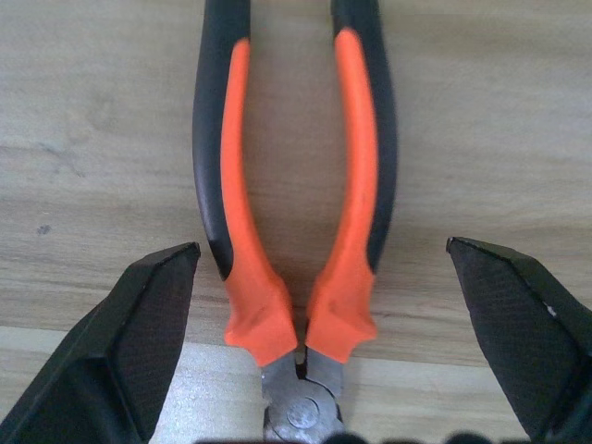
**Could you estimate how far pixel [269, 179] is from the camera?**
11.0 centimetres

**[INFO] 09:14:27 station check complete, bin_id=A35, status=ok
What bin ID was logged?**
The logged bin ID was A35.

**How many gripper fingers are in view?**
There are two gripper fingers in view.

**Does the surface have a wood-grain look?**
Yes, the surface has a wood-grain look.

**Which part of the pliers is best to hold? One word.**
Handles

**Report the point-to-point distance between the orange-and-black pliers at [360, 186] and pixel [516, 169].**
5.8 centimetres

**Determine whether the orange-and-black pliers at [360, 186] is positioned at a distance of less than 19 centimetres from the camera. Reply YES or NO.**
YES

